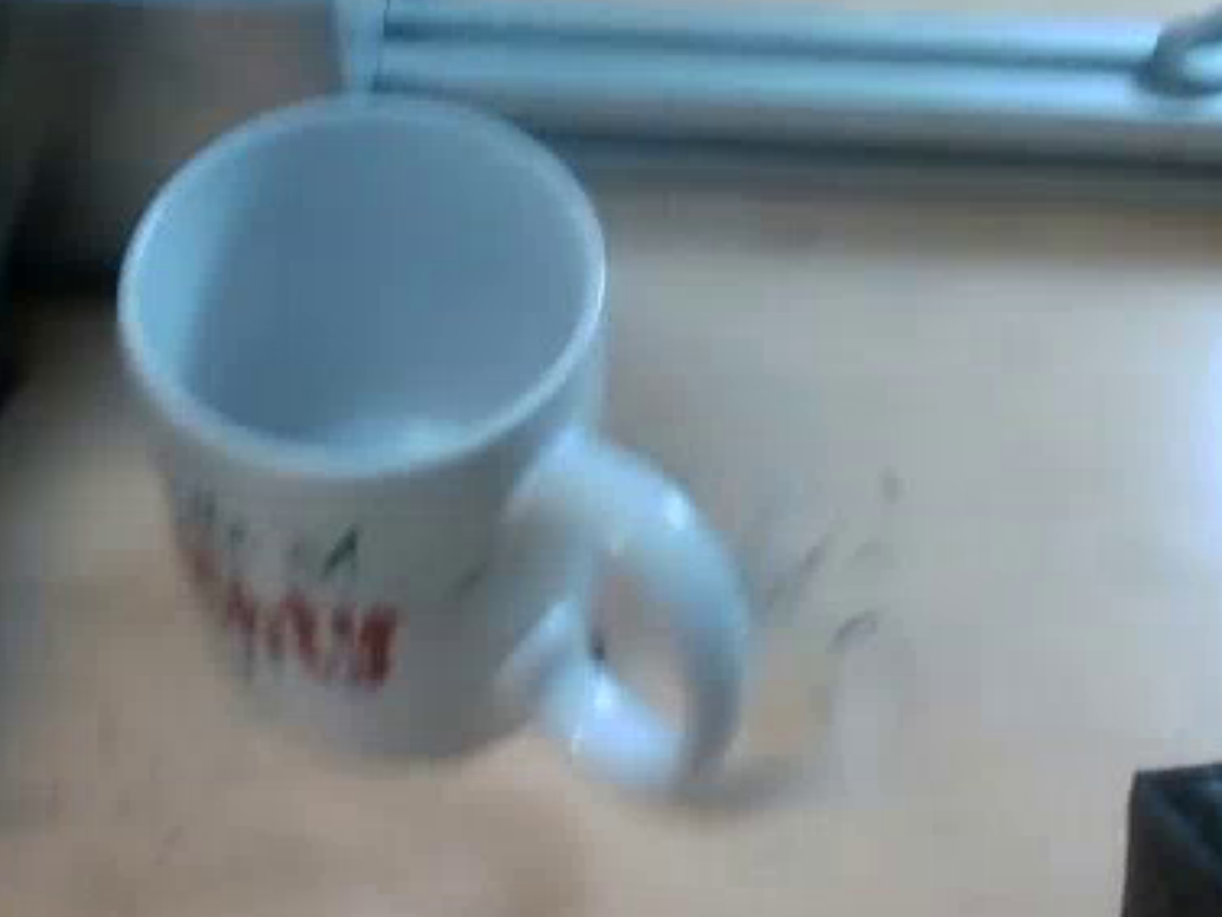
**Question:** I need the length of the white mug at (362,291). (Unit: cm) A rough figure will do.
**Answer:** Roughly 12 centimeters.

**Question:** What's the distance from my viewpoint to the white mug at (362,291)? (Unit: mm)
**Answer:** 384 millimeters or so.

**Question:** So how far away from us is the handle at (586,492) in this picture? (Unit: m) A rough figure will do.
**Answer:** It's 0.32 meters away.

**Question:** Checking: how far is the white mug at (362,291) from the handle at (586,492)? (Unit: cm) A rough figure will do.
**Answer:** They're about 9 centimeters apart.

